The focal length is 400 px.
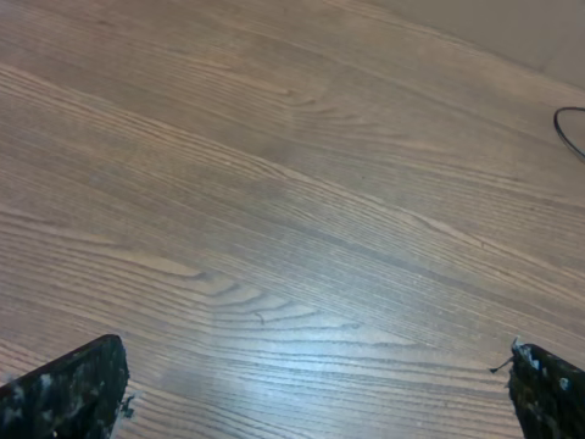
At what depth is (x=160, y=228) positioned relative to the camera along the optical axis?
0.45 meters

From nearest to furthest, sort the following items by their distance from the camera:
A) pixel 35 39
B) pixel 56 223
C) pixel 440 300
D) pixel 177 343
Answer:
pixel 177 343, pixel 56 223, pixel 440 300, pixel 35 39

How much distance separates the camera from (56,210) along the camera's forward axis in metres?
0.44

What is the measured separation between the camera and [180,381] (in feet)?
1.28

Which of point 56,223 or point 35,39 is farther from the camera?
point 35,39

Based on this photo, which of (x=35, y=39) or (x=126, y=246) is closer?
(x=126, y=246)

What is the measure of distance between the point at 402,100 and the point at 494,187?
0.608 feet

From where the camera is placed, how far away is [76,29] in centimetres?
54.3

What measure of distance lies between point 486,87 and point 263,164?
0.41 m

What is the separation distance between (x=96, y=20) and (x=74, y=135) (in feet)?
0.62

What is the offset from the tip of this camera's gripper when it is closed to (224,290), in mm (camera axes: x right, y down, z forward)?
(-78, 43, 337)

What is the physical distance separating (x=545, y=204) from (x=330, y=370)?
40.0 centimetres

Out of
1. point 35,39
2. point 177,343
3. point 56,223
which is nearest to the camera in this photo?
point 177,343

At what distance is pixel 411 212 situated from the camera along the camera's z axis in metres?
0.51

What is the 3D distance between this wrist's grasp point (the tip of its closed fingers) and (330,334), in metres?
0.35

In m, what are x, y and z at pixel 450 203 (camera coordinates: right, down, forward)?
(0.215, -0.022, 0.524)

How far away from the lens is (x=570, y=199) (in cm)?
56.0

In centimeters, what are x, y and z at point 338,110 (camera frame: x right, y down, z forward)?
(6.5, -15.4, 55.7)

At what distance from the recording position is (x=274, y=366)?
40.7 cm

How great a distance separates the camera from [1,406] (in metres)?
0.06

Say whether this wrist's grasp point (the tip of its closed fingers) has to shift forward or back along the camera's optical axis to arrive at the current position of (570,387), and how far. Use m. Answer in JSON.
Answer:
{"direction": "back", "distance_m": 0.025}

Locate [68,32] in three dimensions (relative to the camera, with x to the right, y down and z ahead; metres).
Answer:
(-0.291, -0.245, 0.540)

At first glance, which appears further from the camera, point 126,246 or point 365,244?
point 365,244

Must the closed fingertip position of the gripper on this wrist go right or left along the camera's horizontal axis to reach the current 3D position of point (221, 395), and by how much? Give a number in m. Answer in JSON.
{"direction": "left", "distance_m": 0.075}

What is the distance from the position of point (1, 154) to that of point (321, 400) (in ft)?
1.43

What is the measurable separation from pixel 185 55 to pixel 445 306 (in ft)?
1.56

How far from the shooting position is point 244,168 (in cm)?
49.6
